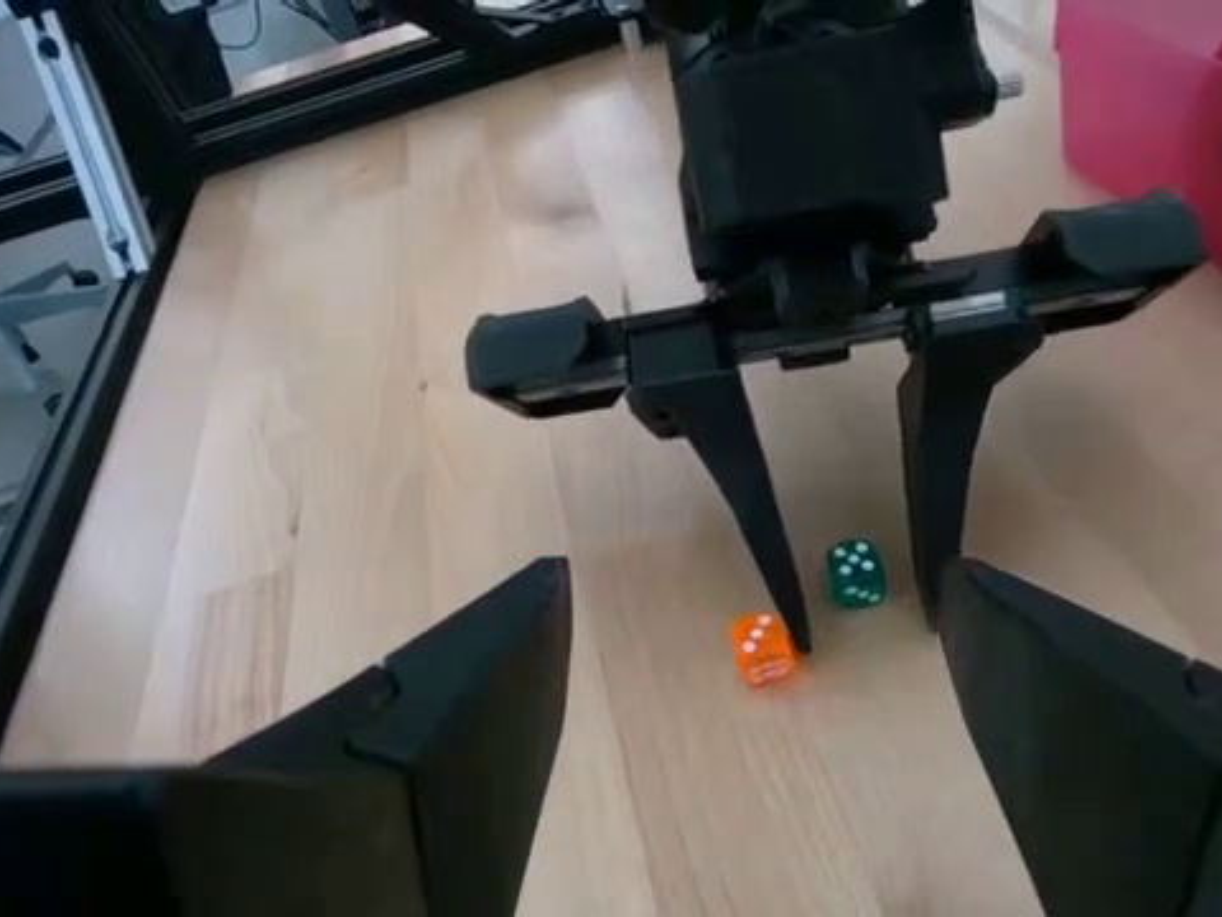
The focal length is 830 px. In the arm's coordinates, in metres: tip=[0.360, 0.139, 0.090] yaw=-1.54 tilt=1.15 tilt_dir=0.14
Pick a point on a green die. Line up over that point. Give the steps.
Green die: pixel (859, 589)
Going straight down, the gripper lands at: (847, 859)
Error right in the image: about 0.012 m
Error up in the image: about 0.065 m
Image right, in the arm's axes = (cos(yaw), sin(yaw)) = (cos(-1.54), sin(-1.54)) = (0.031, -1.000)
Image up, in the arm's axes = (-sin(yaw), cos(yaw)) = (1.000, 0.031)
Move = error right * image right + error up * image up = 0.012 * (0.031, -1.000) + 0.065 * (1.000, 0.031) = (0.065, -0.010) m
Target = tip + move = (0.360, 0.139) + (0.065, -0.010) = (0.425, 0.129) m
Distance to move = sqrt(0.065^2 + (-0.010)^2) = 0.066 m
Already lined up (within 0.02 m)? 0.066 >= 0.02, so no
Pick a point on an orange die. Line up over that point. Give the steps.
Orange die: pixel (762, 650)
Going straight down, the gripper lands at: (847, 859)
Error right in the image: about -0.014 m
Error up in the image: about 0.050 m
Image right, in the arm's axes = (cos(yaw), sin(yaw)) = (cos(-1.54), sin(-1.54)) = (0.031, -1.000)
Image up, in the arm's axes = (-sin(yaw), cos(yaw)) = (1.000, 0.031)
Move = error right * image right + error up * image up = -0.014 * (0.031, -1.000) + 0.050 * (1.000, 0.031) = (0.050, 0.016) m
Target = tip + move = (0.360, 0.139) + (0.050, 0.016) = (0.410, 0.155) m
Distance to move = sqrt(0.050^2 + 0.016^2) = 0.052 m
Already lined up (within 0.02 m)? 0.052 >= 0.02, so no
